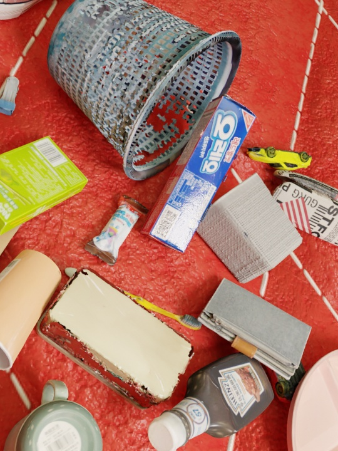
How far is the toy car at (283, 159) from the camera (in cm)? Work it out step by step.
Opposite edges: (247, 153), (311, 162)
True size across the view: about 10.1 cm
Size in pixels = sqrt((311 - 247)^2 + (162 - 153)^2) = 65 px
Focal length: about 570 px
Depth = focal length * true size / size in pixels = 570 * 10.1 / 65 = 88.6 cm
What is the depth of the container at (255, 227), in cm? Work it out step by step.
Opposite edges: (224, 194), (274, 267)
True size across the view: about 12.2 cm
Size in pixels = sqrt((274 - 224)^2 + (267 - 194)^2) = 88 px
Depth = focal length * true size / size in pixels = 570 * 12.2 / 88 = 79.0 cm
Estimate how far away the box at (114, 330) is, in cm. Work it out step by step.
Opposite edges: (55, 296), (175, 385)
True size across the view: about 17.2 cm
Size in pixels = sqrt((175 - 55)^2 + (385 - 296)^2) = 149 px
Depth = focal length * true size / size in pixels = 570 * 17.2 / 149 = 65.8 cm
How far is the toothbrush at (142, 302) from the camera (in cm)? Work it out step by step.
Opposite edges: (64, 270), (201, 327)
True size across the view: about 18.7 cm
Size in pixels = sqrt((201 - 64)^2 + (327 - 270)^2) = 148 px
Depth = focal length * true size / size in pixels = 570 * 18.7 / 148 = 72.0 cm
